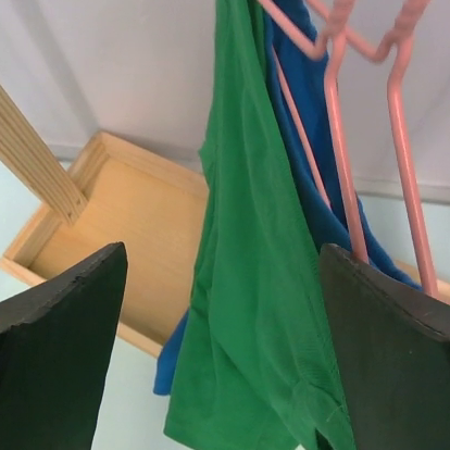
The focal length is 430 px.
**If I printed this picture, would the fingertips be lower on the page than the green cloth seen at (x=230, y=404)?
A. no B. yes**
A.

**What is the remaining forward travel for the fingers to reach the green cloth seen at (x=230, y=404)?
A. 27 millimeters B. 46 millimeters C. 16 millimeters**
A.

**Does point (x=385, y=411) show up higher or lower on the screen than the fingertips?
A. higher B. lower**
B.

